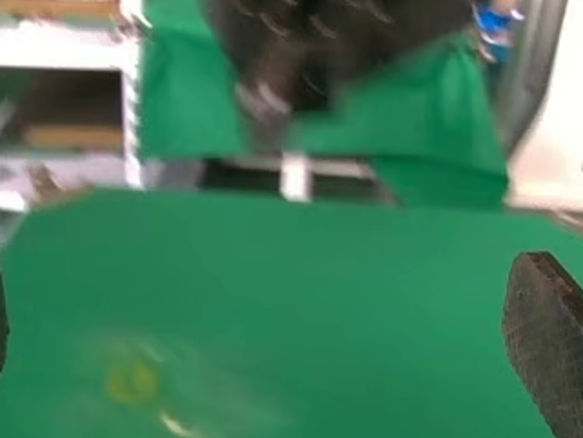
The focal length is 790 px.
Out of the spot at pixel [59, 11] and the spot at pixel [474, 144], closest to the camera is the spot at pixel [474, 144].
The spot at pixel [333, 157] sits 158 cm from the camera.
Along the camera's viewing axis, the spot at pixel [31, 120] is 195 cm out.
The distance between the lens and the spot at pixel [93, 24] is 169 cm.
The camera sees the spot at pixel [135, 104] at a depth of 147 cm.
